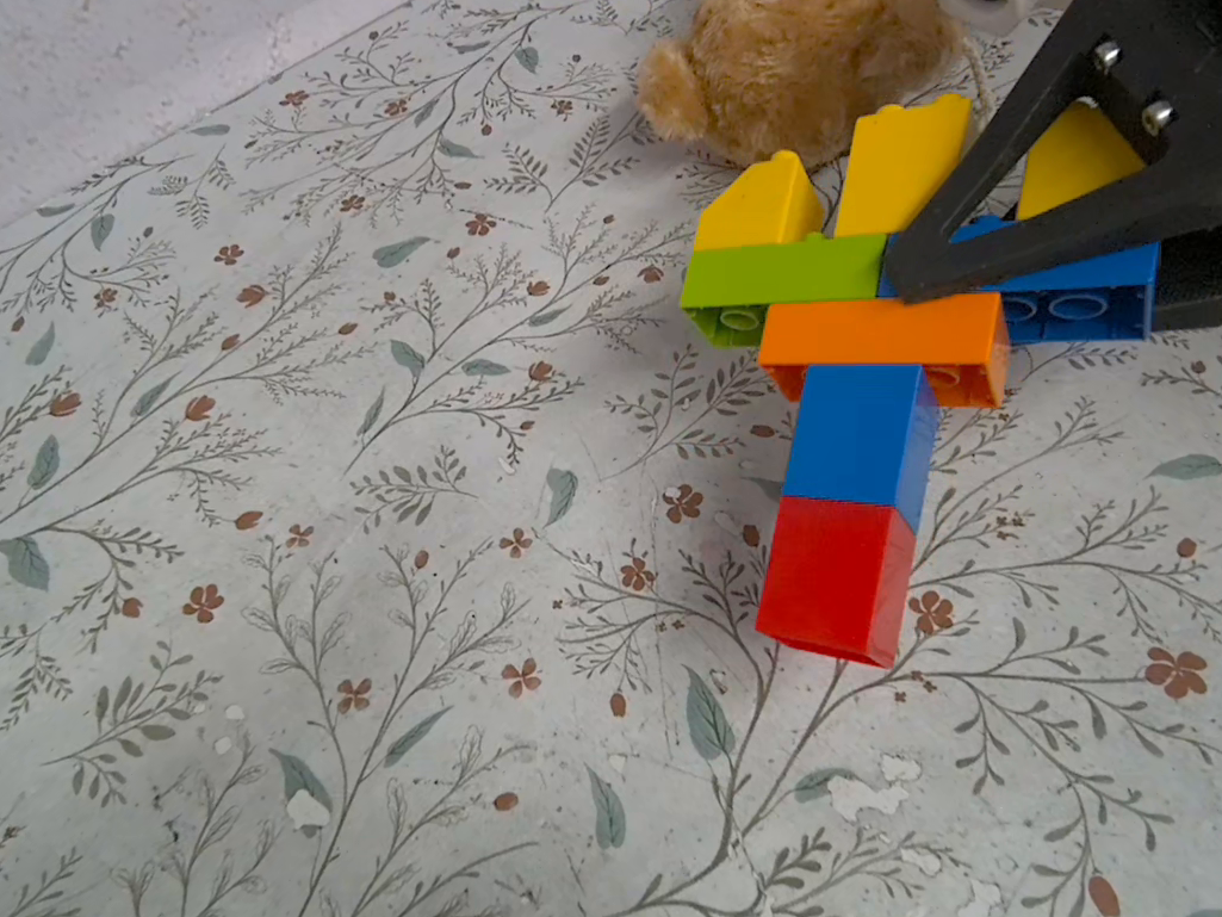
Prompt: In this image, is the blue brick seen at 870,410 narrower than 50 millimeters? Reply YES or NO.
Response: YES

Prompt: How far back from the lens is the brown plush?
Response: 334 millimeters

